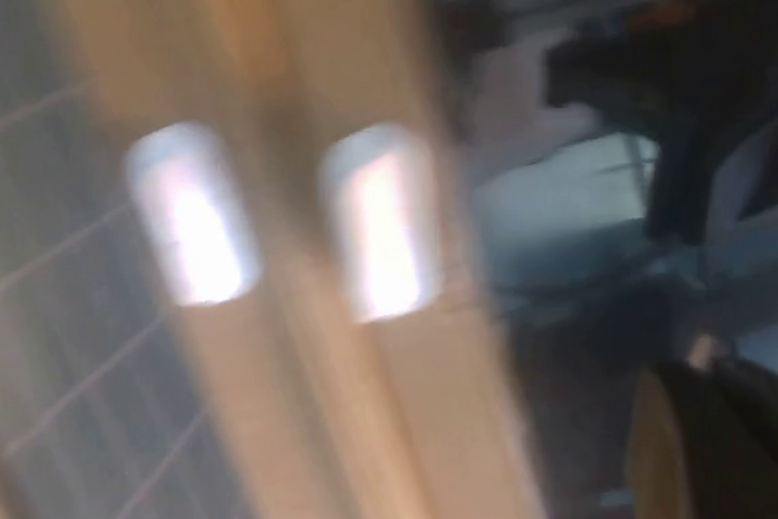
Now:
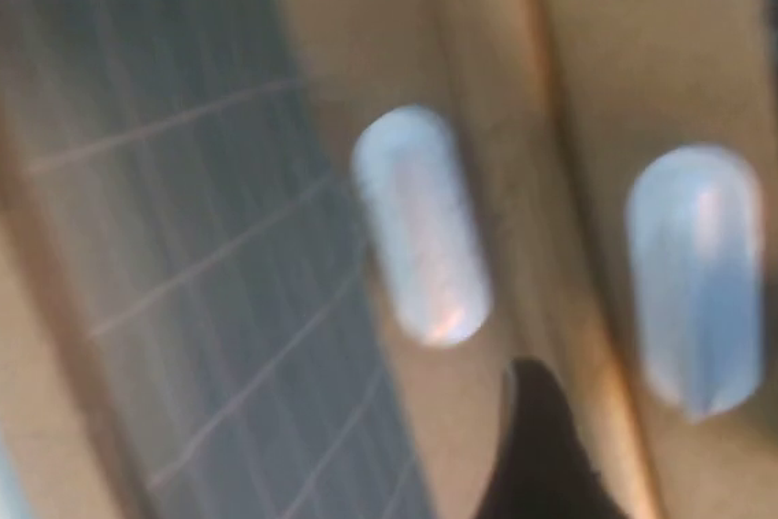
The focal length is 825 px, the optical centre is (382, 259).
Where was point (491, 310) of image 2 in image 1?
[243, 278]
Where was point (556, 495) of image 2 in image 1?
on the gripper
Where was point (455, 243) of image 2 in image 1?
[209, 229]
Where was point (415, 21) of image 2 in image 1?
[159, 62]
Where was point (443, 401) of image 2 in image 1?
[217, 352]
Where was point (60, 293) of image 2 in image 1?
out of view
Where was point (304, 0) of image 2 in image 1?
[73, 46]
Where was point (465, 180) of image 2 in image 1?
[211, 180]
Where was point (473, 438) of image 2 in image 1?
[243, 379]
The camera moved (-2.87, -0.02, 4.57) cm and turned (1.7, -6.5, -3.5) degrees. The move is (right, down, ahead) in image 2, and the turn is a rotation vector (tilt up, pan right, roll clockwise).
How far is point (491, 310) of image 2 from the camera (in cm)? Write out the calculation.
Same point in image 1: (243, 278)
Lens distortion: small
Without the rotation = (243, 278) rotated by (-1.7, 6.5, 3.5) degrees = (336, 297)
Shift in x = 336 - 491 = -155 px
Pixels from centre = 336 - 382 = -46 px
Depth = (focal length * move right - pixels from centre * move ahead) / shift = (825 * (-2.87) - (-46) * 4.57) / (-155) = (-2367.75 - (-210.22)) / (-155) = -2157.53 / (-155) = 13.9 cm
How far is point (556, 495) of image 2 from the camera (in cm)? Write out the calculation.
Same point in image 1: it moves with the camera, so can't triangulate
Depth by eye ~ 7.4 cm
